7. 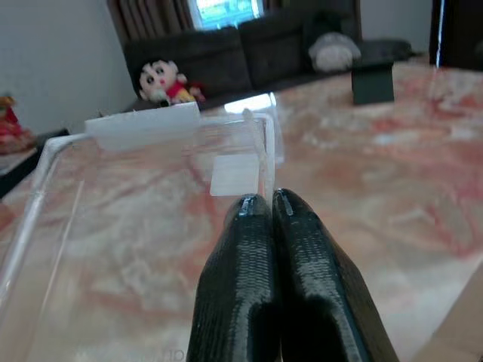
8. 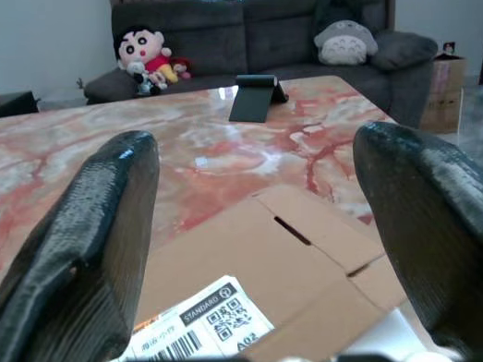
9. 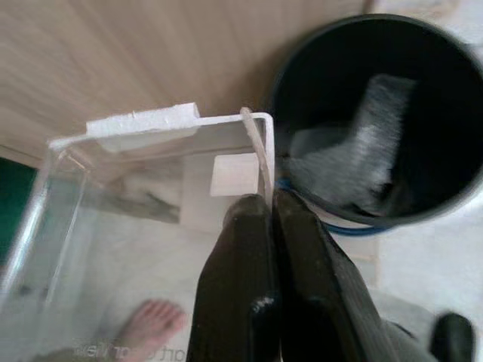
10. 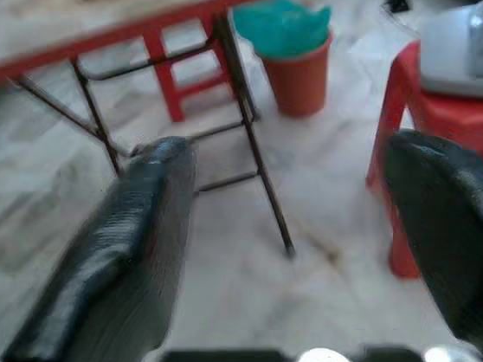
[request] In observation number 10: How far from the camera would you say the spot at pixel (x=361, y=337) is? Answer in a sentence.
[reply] Measured from the camera, the spot at pixel (x=361, y=337) is 0.80 m away.
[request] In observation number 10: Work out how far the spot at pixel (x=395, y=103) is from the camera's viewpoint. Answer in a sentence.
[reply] Along the camera's viewing axis, the spot at pixel (x=395, y=103) is 0.78 m out.
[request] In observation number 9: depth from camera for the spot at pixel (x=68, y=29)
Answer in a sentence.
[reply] The distance between the camera and the spot at pixel (x=68, y=29) comes out to 0.31 m.
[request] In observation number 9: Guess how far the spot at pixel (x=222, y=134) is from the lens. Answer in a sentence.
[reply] The estimated depth of the spot at pixel (x=222, y=134) from the camera is 0.13 m.
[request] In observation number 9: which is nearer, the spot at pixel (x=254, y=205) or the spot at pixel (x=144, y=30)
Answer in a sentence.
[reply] The nearer to the camera, of the spot at pixel (x=254, y=205) and the spot at pixel (x=144, y=30), is the spot at pixel (x=254, y=205).
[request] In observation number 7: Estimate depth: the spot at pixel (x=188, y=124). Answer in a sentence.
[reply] Looking through the camera, the spot at pixel (x=188, y=124) is about 0.13 m away.
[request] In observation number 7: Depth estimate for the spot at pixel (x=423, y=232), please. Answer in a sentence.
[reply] Looking through the camera, the spot at pixel (x=423, y=232) is about 0.24 m away.
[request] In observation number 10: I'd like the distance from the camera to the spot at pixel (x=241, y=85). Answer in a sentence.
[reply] The camera sees the spot at pixel (x=241, y=85) at a depth of 0.90 m.
